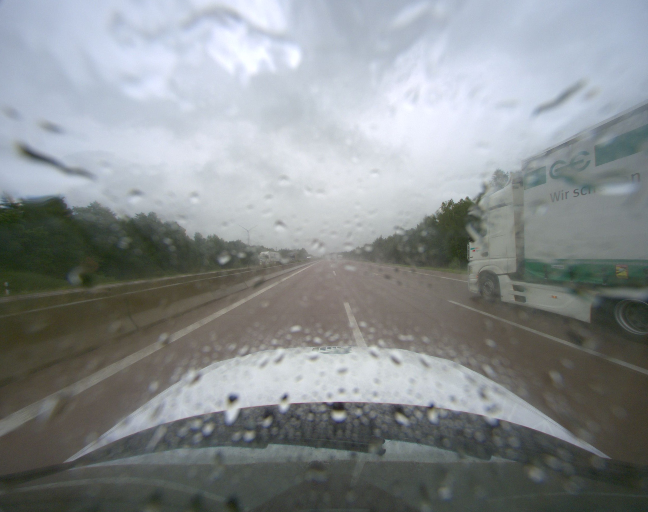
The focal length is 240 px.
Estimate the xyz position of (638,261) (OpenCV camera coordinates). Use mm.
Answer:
(5151, 113, 4034)

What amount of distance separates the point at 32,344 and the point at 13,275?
3031 cm

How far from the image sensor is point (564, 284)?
5319 millimetres

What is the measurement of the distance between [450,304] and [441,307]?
0.66 meters

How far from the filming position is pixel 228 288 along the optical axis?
33.2 ft

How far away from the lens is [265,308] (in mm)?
7168

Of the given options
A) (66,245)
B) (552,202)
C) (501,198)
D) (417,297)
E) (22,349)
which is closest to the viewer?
(22,349)

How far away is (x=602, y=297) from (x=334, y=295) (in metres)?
6.99

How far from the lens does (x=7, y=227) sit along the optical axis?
3396cm

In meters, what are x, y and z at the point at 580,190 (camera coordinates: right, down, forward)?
(5.15, -1.29, 4.95)

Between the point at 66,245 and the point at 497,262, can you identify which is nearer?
the point at 497,262

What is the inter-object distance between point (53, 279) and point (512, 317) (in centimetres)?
3603

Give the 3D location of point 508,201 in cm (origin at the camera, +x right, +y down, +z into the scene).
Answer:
(522, -153, 704)

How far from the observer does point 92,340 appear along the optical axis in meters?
4.18

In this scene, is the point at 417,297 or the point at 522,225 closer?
the point at 522,225

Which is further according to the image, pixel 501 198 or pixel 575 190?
pixel 501 198

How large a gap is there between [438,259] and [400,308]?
55.1 meters

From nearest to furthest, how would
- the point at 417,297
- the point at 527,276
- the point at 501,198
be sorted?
1. the point at 527,276
2. the point at 501,198
3. the point at 417,297

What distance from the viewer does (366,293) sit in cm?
988

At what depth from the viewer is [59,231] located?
142ft

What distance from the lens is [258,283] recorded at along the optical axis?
13.7 m

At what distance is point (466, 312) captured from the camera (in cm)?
643

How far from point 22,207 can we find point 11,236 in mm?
7500
